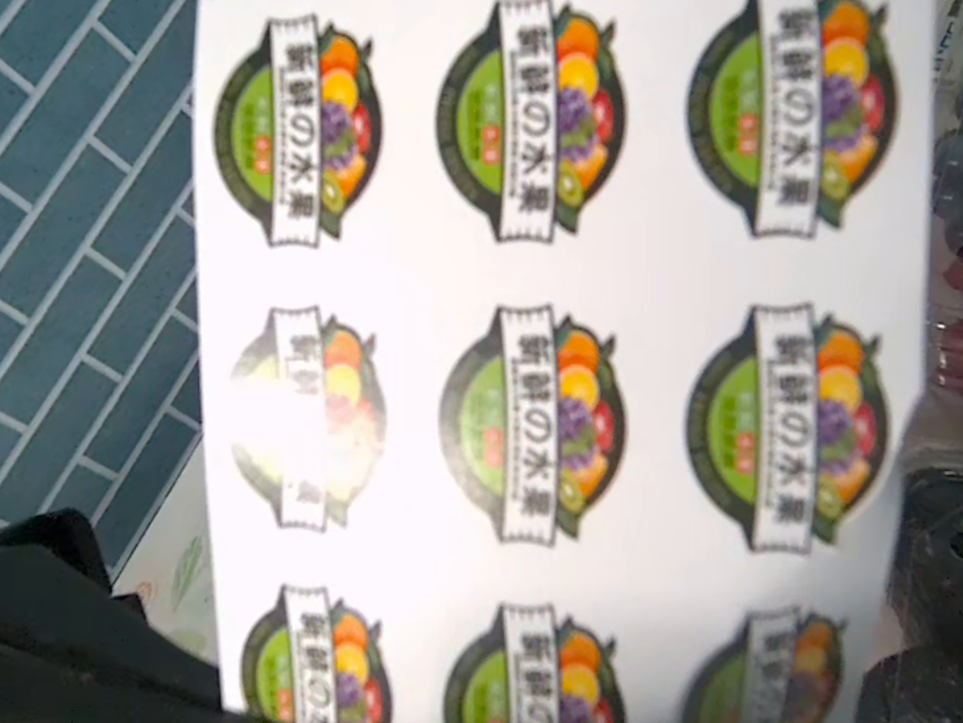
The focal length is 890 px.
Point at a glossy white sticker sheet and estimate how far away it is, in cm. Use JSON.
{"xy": [554, 393], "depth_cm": 8.8}
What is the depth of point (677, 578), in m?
0.09
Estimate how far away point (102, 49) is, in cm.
62.8
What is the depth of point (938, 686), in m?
0.25
